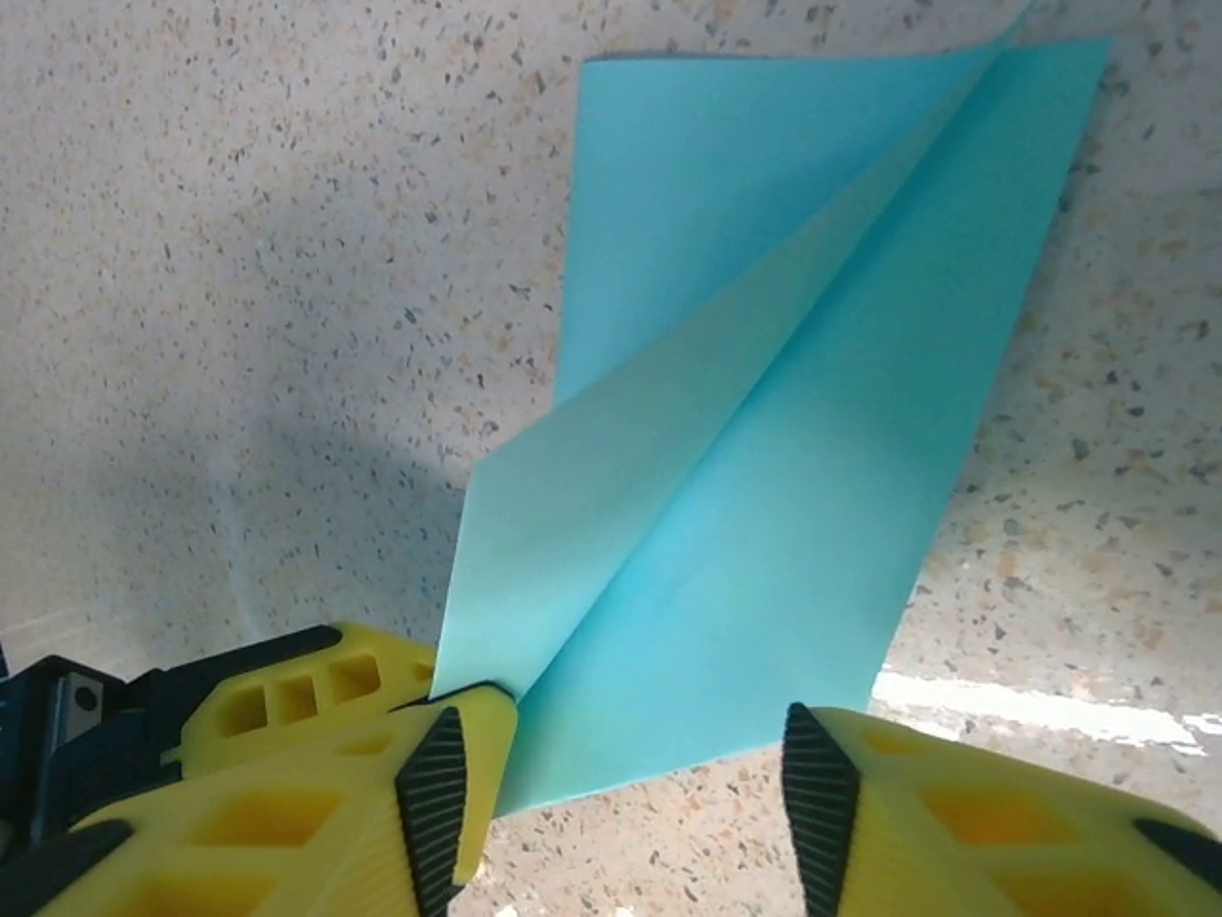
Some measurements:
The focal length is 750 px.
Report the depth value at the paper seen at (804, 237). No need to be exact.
12 centimetres
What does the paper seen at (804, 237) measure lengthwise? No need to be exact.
15 centimetres
